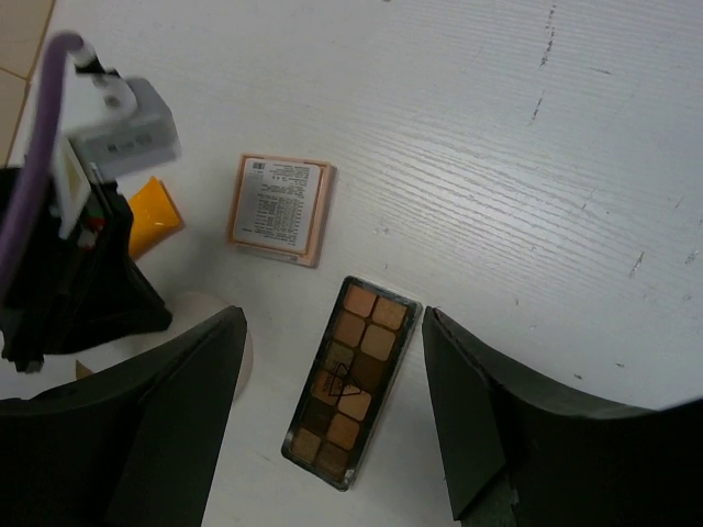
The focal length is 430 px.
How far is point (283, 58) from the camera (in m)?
0.309
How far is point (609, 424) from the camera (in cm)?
4.5
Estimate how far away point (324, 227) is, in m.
0.292
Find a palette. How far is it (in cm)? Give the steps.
Pixel: (371, 321)
Edges: (314, 473), (384, 290)
Apparent span = √((384 - 314)² + (473 - 290)²) = 196 px
Actual span ≈ 13.0 cm
Distance = focal length × actual span / apparent span = 430 × 13.0 / 196 = 28.5 cm
